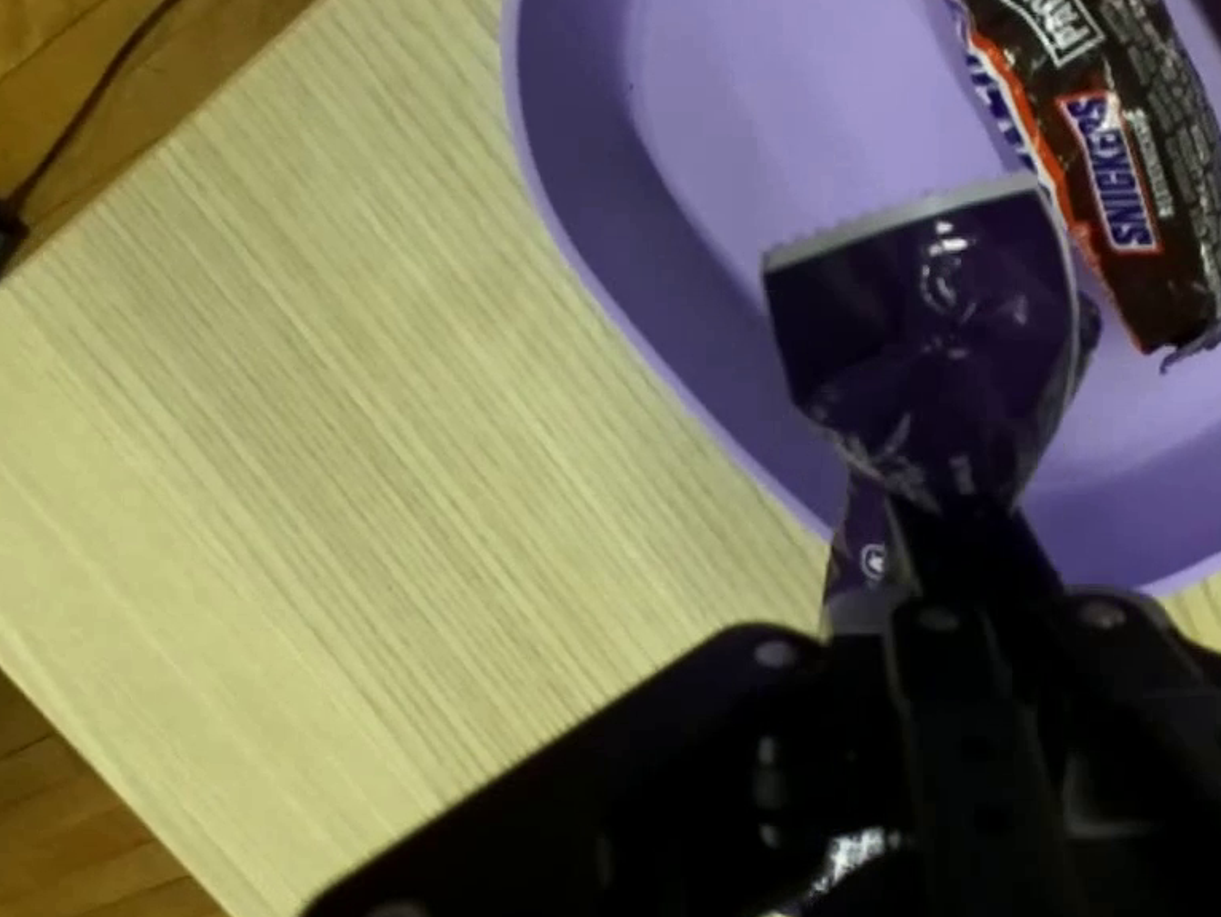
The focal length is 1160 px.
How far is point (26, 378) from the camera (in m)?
0.303
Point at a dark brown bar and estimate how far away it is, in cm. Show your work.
Location: (1122, 107)
Opposite edges: (1011, 131), (1184, 53)
Size in the image = √((1184 - 1011)² + (131 - 53)²) = 190 px
Physical size ≈ 3.4 cm
Depth = focal length · physical size / size in the image = 1160 · 3.4 / 190 = 20.8 cm
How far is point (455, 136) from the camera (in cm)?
25.7
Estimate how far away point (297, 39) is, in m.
0.255
